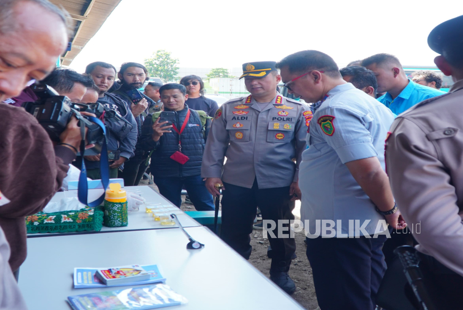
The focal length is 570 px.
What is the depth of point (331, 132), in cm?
164.3
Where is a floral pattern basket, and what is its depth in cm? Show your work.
Pixel: (66, 221)
Opposite edges: (25, 224), (102, 218)
Size in the image = √((102 − 25)² + (224 − 218)²) = 77 px
Real size ≈ 22.9 cm
Distance from the camera = focal length × real size / size in the image = 570 × 22.9 / 77 = 169.5 cm
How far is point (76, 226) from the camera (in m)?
1.721
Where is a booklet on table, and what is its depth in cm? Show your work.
Pixel: (95, 281)
Opposite edges: (73, 278), (165, 278)
Size in the image = 165 − 73 = 92 px
Real size ≈ 22.0 cm
Distance from the camera = focal length × real size / size in the image = 570 × 22.0 / 92 = 136.3 cm
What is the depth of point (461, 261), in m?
1.123
